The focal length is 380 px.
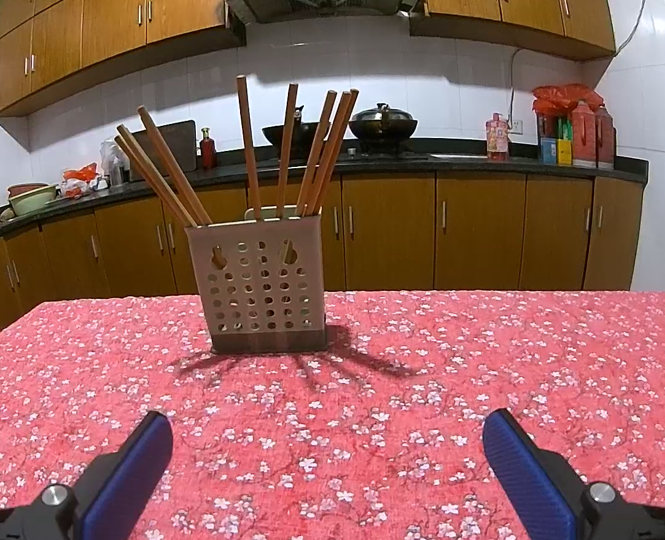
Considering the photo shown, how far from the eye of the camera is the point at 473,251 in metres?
1.536

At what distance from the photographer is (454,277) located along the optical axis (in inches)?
62.14

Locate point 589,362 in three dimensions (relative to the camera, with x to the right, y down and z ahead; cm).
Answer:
(27.7, 9.2, 32.7)

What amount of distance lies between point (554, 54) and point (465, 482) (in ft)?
7.920

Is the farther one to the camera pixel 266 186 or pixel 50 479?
pixel 266 186

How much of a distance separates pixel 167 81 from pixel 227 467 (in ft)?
7.174

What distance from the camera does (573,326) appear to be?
406 mm

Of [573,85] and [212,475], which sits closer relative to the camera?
[212,475]

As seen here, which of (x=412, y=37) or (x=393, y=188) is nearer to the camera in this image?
(x=393, y=188)

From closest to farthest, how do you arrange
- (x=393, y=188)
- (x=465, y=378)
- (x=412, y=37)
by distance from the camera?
(x=465, y=378) < (x=393, y=188) < (x=412, y=37)

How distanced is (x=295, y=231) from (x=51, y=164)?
252.1 cm

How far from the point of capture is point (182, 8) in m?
1.370

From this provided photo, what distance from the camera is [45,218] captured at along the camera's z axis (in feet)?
4.845

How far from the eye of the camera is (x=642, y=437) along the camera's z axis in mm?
210

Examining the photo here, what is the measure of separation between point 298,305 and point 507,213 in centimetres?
137.8

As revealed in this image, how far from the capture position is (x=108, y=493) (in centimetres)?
6.1

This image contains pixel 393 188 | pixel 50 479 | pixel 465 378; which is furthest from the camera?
pixel 393 188

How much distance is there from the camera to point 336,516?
19.4 centimetres

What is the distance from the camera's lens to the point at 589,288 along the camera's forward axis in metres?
1.572

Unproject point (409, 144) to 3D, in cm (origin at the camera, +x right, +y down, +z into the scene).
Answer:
(40.8, -68.0, 192.6)

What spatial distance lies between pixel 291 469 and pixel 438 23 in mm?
1960

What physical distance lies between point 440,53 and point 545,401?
2027 mm

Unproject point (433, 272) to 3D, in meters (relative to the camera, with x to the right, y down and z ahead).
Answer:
(0.431, 0.004, 1.572)
